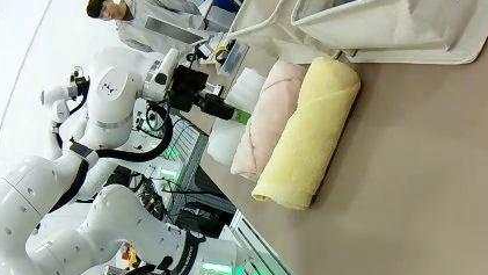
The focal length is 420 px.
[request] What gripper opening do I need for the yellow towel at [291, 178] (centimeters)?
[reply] About 7.2 cm.
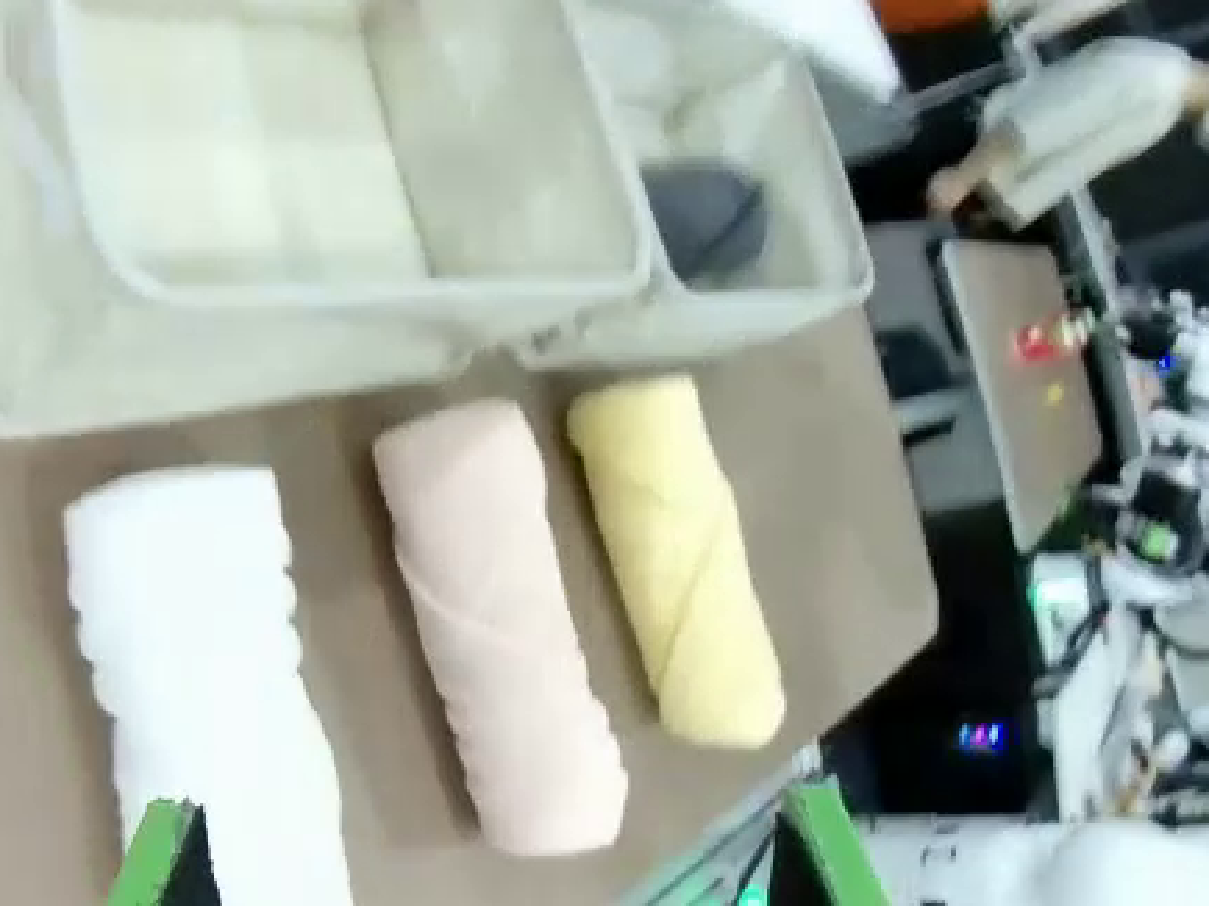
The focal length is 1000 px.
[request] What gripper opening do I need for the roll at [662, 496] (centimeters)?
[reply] About 7.6 cm.
